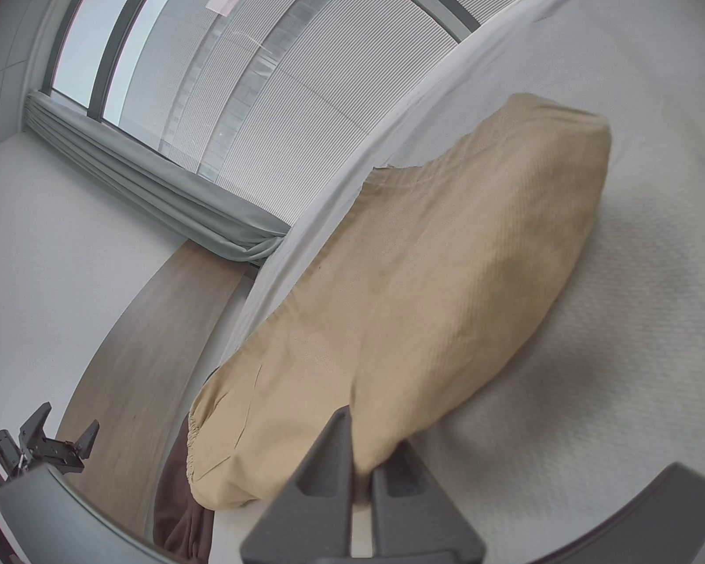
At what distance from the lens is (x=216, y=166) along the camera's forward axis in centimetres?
105.8

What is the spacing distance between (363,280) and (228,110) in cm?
127.9

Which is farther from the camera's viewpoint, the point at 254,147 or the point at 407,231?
the point at 254,147

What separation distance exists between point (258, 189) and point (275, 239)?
0.959ft

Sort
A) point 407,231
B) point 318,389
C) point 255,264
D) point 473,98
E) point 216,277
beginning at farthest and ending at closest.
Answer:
point 255,264, point 216,277, point 473,98, point 407,231, point 318,389

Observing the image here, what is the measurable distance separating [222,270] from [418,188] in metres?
1.247

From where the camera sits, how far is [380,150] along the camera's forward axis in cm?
41.2

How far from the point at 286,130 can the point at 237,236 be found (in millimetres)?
595

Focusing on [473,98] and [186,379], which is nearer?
[473,98]

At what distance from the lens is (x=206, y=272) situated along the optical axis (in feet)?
3.549

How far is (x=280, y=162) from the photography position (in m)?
1.066

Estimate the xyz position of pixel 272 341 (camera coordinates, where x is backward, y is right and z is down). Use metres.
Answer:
(-0.240, -0.089, 0.065)

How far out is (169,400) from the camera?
2.115 feet

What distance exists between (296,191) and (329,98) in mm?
493

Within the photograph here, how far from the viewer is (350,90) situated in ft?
2.809

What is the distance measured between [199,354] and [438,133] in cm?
107.0

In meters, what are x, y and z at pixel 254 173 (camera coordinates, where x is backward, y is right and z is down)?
(-1.095, -0.518, -0.572)

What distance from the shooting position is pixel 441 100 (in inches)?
10.89

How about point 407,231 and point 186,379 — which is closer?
point 407,231

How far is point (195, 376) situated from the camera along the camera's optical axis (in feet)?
2.600

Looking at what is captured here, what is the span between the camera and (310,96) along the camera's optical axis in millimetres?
874

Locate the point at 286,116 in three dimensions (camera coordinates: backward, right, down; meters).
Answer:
(-0.928, -0.318, -0.788)

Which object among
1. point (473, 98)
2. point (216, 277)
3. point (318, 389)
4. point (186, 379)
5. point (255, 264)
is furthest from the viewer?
point (255, 264)
